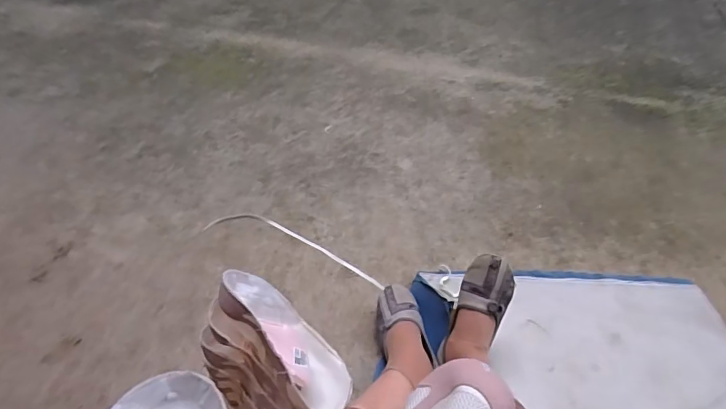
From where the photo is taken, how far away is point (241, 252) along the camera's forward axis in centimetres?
101.3

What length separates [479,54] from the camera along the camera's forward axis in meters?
1.707

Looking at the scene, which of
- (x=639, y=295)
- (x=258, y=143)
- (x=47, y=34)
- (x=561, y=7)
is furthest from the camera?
(x=561, y=7)

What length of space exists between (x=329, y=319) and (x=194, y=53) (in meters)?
1.114

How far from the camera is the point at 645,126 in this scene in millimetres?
1476

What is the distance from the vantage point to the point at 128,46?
5.253 feet

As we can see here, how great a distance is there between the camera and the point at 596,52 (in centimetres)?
181.8

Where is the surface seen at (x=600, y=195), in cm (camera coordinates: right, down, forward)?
(60.4, -2.3, 120.0)

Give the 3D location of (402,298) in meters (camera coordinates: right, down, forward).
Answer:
(0.073, 0.172, 0.864)

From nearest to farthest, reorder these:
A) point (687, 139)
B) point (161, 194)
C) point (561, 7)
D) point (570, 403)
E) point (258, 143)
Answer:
1. point (570, 403)
2. point (161, 194)
3. point (258, 143)
4. point (687, 139)
5. point (561, 7)

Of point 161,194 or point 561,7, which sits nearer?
point 161,194

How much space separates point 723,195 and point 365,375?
43.74 inches

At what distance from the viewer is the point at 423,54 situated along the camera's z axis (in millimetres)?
1668

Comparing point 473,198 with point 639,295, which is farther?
point 473,198

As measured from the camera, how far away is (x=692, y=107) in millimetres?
1550

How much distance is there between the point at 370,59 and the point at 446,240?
0.822 m

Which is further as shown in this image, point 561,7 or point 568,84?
point 561,7

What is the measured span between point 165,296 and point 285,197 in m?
0.358

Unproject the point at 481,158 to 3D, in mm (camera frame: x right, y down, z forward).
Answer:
(325, -126, 1294)

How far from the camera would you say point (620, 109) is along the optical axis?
1.527 meters

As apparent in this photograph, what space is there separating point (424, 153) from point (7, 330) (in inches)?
38.95

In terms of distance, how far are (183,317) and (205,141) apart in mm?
541

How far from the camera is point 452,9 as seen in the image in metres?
1.975
